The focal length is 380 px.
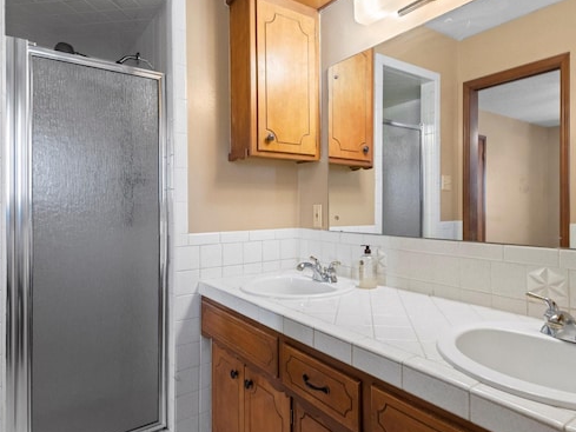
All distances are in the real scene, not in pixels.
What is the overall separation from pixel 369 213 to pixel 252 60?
34.3 inches

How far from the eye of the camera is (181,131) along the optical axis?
178cm

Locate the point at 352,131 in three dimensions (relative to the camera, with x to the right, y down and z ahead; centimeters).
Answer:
(31, -40, 181)

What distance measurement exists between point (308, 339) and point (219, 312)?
65 cm

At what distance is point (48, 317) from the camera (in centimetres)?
156

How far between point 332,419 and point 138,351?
1078 mm

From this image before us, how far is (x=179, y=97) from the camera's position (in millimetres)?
1774

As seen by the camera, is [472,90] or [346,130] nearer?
[472,90]

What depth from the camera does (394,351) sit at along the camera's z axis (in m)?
0.86

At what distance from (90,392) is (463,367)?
1.54 metres

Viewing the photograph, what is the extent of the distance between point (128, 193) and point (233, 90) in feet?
2.24

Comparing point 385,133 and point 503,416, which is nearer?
point 503,416

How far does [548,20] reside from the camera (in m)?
1.08

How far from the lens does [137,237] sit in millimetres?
1730

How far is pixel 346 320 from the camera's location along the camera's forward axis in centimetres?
112

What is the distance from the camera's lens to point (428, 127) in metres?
1.45

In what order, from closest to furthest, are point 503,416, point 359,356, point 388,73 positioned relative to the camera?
point 503,416 < point 359,356 < point 388,73

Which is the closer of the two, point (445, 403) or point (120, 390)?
point (445, 403)

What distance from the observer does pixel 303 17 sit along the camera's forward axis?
6.16ft

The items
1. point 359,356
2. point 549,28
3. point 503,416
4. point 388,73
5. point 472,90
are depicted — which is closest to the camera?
point 503,416

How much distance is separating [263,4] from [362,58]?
0.52 meters

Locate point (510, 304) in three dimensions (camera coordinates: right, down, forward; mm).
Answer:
(690, 273, 1147)

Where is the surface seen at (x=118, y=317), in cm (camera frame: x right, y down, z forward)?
(-72, 43, 170)
